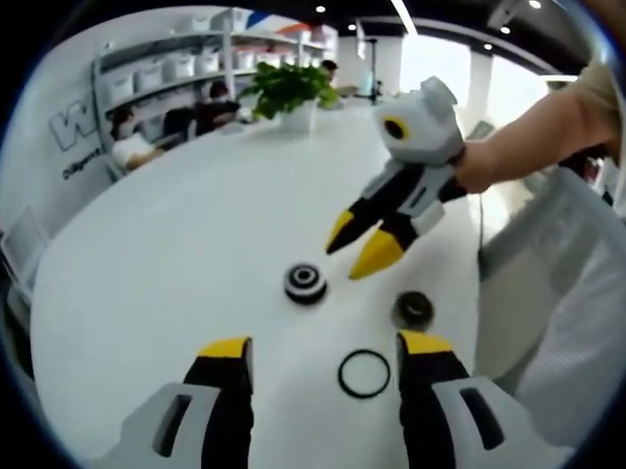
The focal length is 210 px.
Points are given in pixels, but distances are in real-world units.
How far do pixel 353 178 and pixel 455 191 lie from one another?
0.261 meters

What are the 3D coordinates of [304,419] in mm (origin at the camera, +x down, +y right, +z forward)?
(143, -8, 119)

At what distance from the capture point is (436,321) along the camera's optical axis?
0.176 metres

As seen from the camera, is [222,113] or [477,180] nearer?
[477,180]

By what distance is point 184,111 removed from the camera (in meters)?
1.496

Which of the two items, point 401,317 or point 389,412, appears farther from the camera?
point 401,317

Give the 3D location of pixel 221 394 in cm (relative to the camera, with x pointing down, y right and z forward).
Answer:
(5.7, -3.4, 5.6)

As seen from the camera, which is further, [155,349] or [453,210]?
[453,210]

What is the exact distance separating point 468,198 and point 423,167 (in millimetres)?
285

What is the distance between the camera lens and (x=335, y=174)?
1.428ft

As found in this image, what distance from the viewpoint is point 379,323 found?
18.3 cm

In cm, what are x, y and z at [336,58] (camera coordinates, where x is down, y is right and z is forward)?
(-404.4, 48.3, 365.5)

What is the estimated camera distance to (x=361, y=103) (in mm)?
1699

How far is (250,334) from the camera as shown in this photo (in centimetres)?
18.0

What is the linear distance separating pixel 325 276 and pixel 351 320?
0.060 m

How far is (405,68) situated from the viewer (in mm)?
3506

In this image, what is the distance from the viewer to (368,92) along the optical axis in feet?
5.595

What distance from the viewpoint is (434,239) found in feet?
0.880

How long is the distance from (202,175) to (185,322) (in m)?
0.424

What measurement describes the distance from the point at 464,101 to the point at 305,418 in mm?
5620

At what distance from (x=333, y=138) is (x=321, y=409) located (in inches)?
28.21

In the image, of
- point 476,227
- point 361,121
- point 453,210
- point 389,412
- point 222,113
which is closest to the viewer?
point 389,412

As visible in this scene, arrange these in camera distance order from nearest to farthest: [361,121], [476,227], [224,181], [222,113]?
[476,227] < [224,181] < [361,121] < [222,113]
